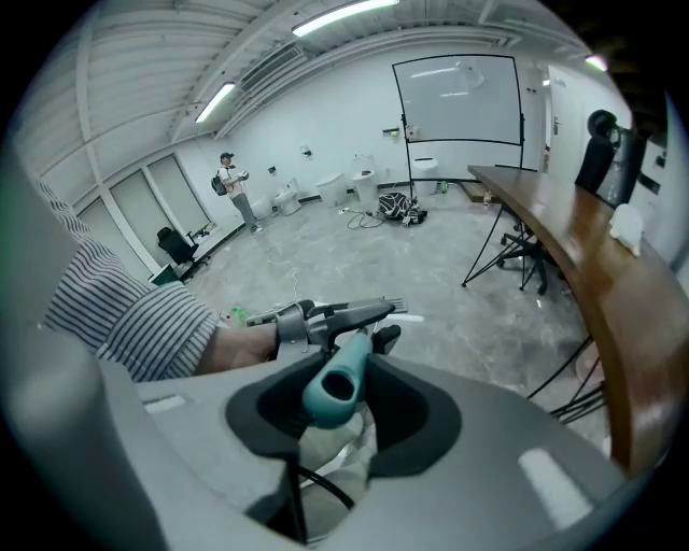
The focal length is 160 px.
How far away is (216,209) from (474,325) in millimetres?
5129

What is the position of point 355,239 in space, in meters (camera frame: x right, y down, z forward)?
(0.111, -0.384, 1.772)

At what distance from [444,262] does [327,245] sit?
1211 millimetres

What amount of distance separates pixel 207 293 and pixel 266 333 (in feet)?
8.586

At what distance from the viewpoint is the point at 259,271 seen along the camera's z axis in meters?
1.859

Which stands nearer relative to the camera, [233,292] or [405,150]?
[233,292]

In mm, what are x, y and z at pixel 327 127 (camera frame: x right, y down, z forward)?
(-351, -2867, 2527)

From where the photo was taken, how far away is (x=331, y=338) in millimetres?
183

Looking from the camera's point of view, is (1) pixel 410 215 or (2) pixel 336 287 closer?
(2) pixel 336 287

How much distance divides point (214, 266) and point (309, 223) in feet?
6.520

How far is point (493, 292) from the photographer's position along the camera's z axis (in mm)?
856

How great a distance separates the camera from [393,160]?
263.1 centimetres

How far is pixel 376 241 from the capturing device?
5.388 feet

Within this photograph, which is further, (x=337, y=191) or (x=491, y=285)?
(x=337, y=191)

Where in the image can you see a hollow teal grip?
(336, 380)

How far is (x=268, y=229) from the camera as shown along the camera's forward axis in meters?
3.027

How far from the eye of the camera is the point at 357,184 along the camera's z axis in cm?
251.4

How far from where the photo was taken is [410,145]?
91.37 inches
